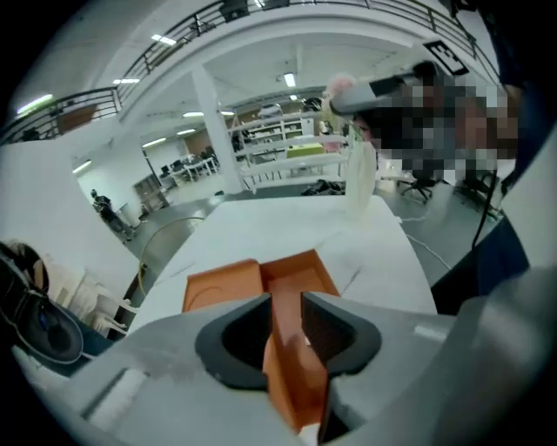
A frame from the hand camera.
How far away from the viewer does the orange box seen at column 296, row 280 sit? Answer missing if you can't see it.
251 millimetres

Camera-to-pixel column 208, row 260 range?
333 millimetres

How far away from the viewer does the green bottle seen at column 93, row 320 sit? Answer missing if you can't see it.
missing

